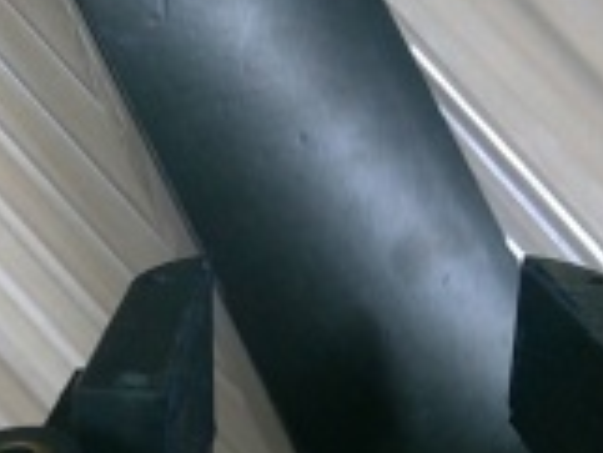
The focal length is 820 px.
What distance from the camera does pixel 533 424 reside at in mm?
95

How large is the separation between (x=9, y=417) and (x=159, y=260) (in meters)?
0.048

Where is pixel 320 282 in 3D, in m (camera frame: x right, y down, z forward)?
(0.003, 0.010, 0.138)

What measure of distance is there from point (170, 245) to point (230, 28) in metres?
0.063

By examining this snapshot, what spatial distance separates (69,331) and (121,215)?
0.029 metres

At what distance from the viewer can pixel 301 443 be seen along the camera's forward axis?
133 mm

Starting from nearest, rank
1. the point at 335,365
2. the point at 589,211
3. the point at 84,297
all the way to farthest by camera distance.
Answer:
1. the point at 335,365
2. the point at 84,297
3. the point at 589,211

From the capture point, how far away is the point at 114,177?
18.9 centimetres

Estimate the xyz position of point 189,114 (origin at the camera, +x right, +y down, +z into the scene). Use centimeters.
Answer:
(-1.9, -1.9, 13.8)

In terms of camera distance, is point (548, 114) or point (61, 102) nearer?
point (61, 102)

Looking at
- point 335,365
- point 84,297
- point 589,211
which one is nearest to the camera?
point 335,365

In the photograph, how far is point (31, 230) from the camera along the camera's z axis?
184mm

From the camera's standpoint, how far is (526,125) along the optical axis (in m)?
0.209

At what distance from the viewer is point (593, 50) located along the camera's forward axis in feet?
0.710

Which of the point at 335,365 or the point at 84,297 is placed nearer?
the point at 335,365

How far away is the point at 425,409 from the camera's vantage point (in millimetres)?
137

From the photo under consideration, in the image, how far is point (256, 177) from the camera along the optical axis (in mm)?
138

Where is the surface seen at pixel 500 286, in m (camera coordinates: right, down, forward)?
(0.035, 0.011, 0.145)

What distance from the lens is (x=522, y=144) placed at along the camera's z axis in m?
0.208

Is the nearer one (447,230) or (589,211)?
(447,230)

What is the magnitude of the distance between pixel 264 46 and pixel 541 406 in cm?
8.0

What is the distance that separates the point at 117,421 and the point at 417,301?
0.079 meters
